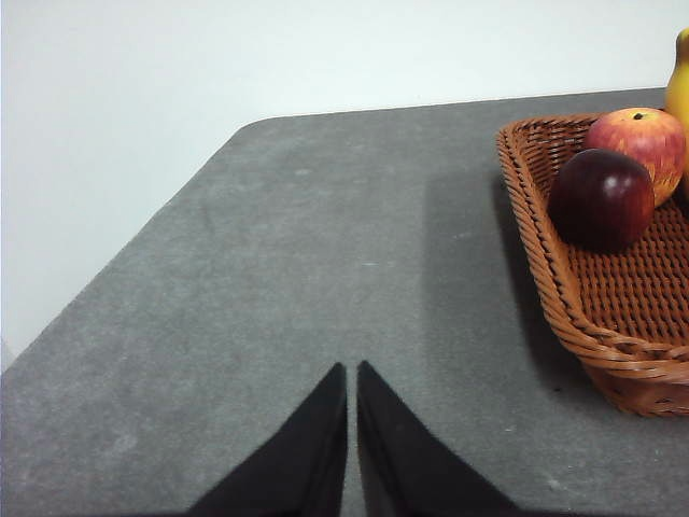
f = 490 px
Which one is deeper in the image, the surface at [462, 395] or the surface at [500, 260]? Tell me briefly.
It would be the surface at [500, 260].
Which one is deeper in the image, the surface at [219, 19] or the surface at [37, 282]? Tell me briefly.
It would be the surface at [37, 282].
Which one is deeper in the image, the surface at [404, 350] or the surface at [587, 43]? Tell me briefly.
It would be the surface at [587, 43].
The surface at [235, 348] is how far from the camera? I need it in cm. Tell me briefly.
31.1cm or so.
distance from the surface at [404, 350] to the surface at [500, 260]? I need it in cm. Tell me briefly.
The distance is about 11.6cm.
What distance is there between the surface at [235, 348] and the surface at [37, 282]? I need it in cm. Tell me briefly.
Straight line: 77.5cm.
